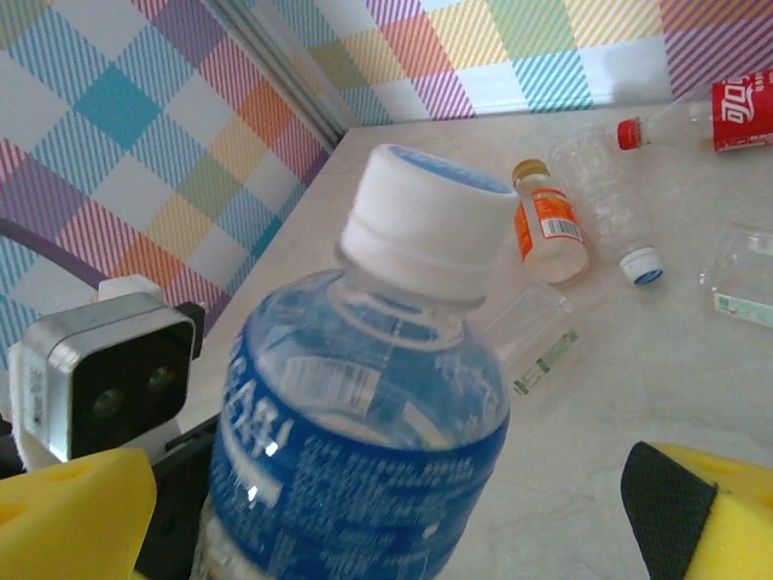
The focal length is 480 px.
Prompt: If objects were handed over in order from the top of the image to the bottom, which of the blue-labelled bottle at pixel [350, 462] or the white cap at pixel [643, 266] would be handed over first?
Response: the white cap

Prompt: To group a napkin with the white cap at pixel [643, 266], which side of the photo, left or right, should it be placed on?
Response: right

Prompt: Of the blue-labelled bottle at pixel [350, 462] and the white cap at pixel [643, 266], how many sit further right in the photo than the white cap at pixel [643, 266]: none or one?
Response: none

